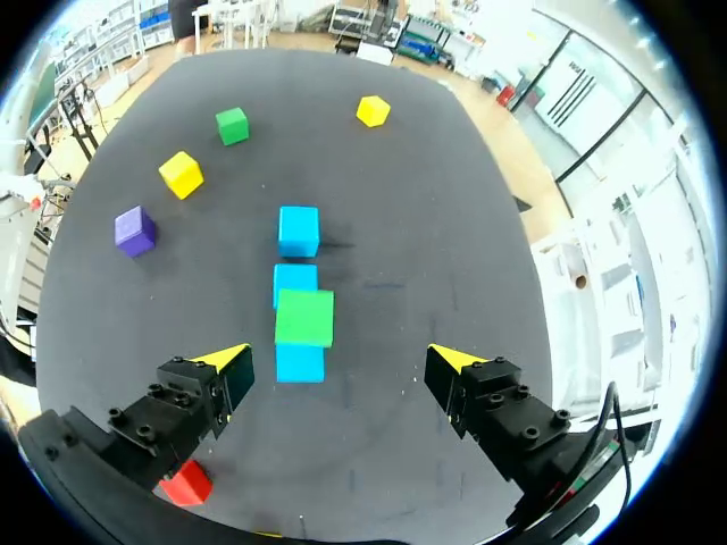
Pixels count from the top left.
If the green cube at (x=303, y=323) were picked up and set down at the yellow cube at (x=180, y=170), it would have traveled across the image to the left.
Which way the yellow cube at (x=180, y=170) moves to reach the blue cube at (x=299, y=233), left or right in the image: right.
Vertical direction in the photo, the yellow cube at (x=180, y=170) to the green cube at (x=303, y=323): down.
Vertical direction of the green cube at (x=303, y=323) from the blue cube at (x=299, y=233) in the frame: down
